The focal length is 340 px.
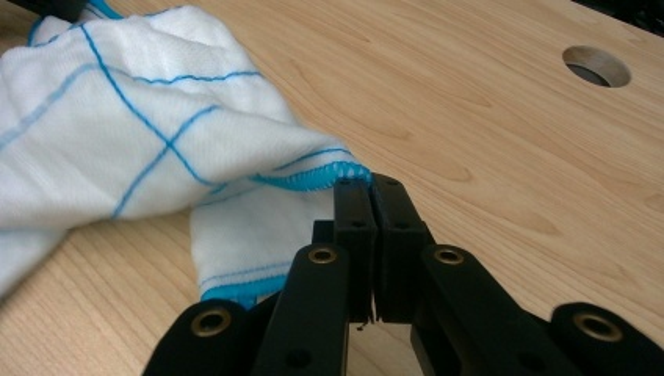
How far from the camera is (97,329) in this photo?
0.132m

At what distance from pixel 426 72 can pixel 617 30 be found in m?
0.193

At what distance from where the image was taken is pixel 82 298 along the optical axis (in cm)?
13.9

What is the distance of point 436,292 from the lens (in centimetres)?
6.5

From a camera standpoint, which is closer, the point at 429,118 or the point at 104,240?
the point at 104,240

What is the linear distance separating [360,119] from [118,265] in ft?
0.480

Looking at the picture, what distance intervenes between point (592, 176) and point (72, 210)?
10.22 inches

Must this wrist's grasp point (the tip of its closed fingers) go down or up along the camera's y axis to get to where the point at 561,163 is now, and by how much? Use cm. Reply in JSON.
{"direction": "up", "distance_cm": 2.1}

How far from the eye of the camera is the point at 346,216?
3.24 inches

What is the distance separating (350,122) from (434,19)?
141mm

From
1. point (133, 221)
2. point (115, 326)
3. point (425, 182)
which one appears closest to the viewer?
point (115, 326)

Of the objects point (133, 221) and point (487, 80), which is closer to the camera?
point (133, 221)

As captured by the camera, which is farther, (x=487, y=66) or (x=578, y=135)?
(x=487, y=66)

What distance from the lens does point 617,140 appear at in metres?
0.215

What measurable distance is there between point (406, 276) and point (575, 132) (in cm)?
20.4

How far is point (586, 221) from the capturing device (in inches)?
7.05

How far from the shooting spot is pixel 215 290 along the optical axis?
12.7 cm

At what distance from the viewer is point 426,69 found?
0.239m

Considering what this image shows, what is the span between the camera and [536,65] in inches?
9.95

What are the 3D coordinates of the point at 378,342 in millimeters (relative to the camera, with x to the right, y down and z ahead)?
(19, 63, 139)

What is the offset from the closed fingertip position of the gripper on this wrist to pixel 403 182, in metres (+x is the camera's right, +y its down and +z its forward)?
(0.030, -0.009, 0.071)

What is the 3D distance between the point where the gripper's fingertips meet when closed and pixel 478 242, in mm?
87

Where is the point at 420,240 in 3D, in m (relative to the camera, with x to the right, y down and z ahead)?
(0.020, 0.012, 0.076)

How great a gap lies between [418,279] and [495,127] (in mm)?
172

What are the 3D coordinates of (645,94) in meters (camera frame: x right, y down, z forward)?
(0.226, -0.067, 0.243)

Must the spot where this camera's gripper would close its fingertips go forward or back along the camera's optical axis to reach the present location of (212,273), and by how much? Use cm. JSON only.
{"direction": "forward", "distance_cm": 2.0}

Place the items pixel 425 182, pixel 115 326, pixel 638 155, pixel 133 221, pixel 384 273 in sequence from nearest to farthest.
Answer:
pixel 384 273, pixel 115 326, pixel 133 221, pixel 425 182, pixel 638 155
